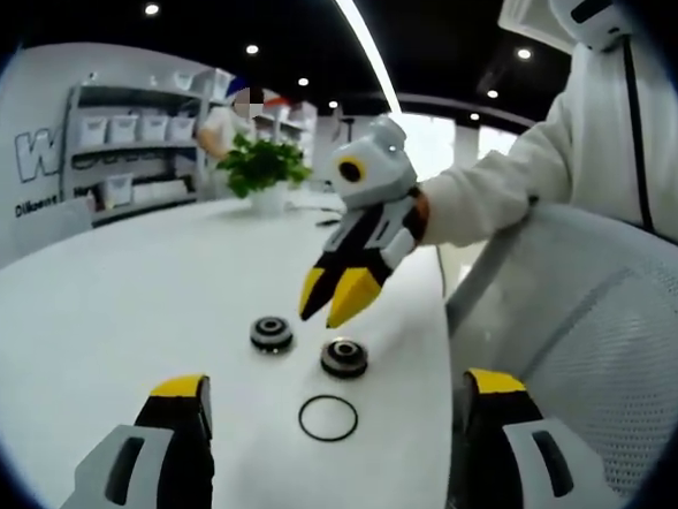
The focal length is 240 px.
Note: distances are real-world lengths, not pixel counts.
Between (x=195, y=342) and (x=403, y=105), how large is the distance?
5772mm

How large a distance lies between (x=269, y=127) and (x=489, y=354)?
4.047m

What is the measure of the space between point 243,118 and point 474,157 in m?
4.875

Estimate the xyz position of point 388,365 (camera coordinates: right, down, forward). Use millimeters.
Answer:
(47, 105, 212)

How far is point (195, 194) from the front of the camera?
7.100 ft

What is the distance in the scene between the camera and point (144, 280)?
311 millimetres

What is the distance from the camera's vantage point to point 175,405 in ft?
0.215

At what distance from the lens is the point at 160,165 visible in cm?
212.6

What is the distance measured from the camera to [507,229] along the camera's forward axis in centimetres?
28.9

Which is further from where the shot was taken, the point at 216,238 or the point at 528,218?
the point at 216,238

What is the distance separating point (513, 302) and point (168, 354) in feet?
1.246

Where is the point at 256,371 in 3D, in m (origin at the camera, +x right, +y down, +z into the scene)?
(-0.073, 0.102, 0.189)

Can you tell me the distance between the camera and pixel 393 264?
0.190m

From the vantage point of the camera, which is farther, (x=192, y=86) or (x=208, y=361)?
(x=192, y=86)

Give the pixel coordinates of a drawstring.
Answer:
(633,107)

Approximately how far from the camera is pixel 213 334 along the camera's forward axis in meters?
0.227

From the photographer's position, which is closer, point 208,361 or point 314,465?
point 314,465

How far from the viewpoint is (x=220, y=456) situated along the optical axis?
0.104 meters
